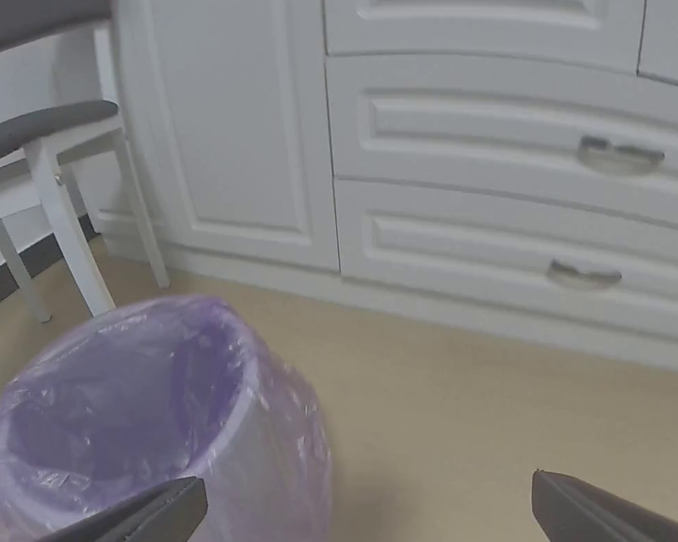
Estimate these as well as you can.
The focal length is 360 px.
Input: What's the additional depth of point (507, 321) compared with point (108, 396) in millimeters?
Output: 255
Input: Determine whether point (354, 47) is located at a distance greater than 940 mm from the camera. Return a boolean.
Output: False
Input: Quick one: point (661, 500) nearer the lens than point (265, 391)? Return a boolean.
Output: False
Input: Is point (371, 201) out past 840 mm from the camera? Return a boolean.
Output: False
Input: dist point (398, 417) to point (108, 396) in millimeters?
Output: 368
